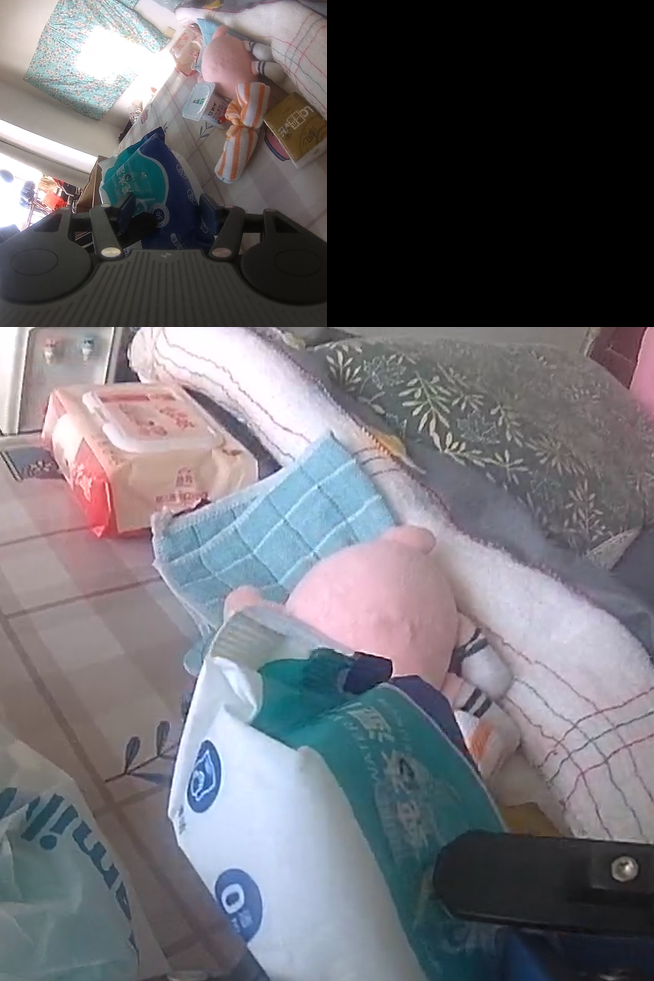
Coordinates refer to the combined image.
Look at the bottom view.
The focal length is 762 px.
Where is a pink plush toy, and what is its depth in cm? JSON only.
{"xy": [382, 601], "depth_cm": 34.9}
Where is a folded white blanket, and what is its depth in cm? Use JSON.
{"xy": [555, 642], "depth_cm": 40.6}
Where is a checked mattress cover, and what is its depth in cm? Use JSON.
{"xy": [26, 581], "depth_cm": 40.2}
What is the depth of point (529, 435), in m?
0.548
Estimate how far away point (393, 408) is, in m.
0.523
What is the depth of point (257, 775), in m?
0.135
